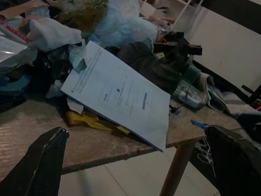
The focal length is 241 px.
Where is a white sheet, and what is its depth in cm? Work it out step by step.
Pixel: (118, 92)
Edge pixels: (82, 70), (168, 123)
Size in pixels = √((168 - 82)² + (123 - 70)²) = 101 px
True size ≈ 15.0 cm
Distance = focal length · true size / size in pixels = 241 · 15.0 / 101 = 35.8 cm
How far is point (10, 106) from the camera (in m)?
0.248
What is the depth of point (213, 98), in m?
0.571
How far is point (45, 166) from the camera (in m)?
0.081
